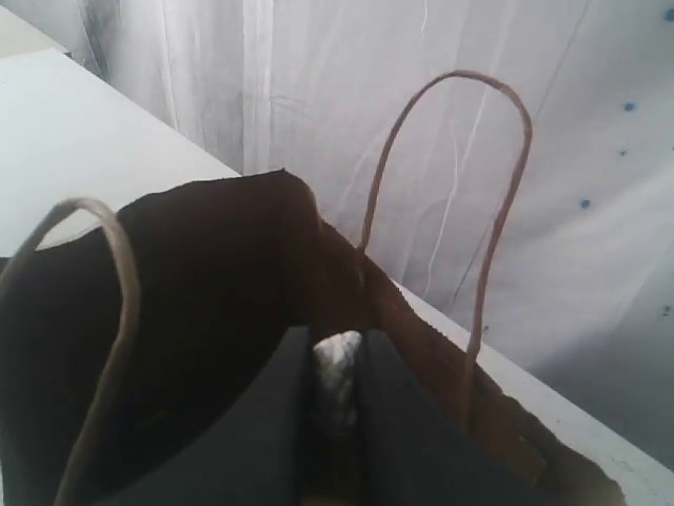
From the lens, the spot at pixel (257, 251) is about 319 mm away.
From the lens, the spot at pixel (243, 194) is about 300 mm away.
From the lens, the spot at pixel (526, 353) is about 633 mm away.
